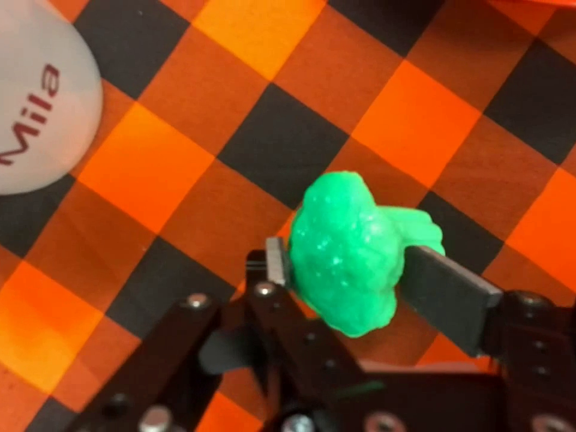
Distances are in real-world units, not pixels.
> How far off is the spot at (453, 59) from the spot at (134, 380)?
Just about 18.6 centimeters.
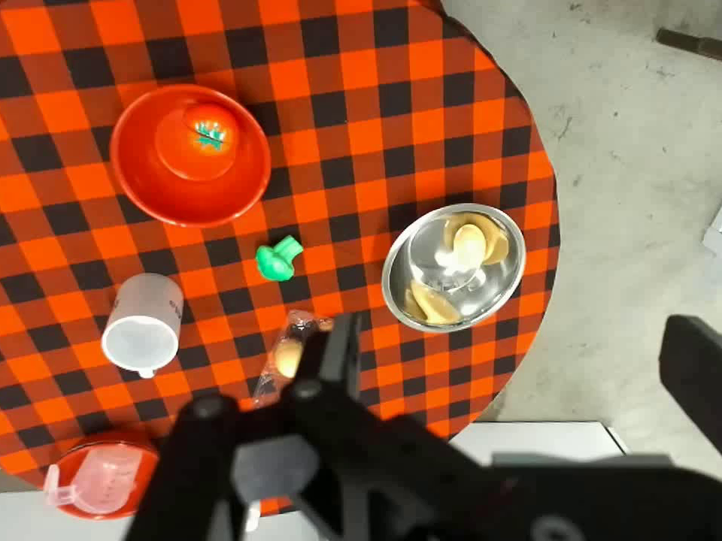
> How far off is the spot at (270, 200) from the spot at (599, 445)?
Just about 215.4 centimeters.
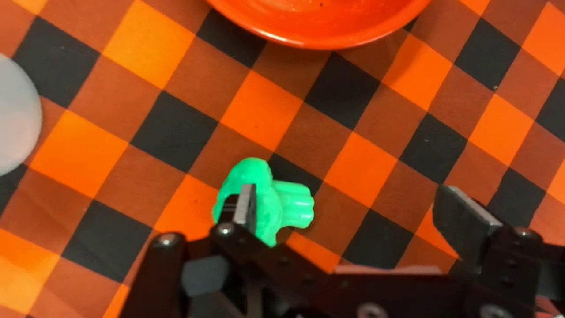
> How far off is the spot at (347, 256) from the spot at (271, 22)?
Just about 17.0 centimeters.
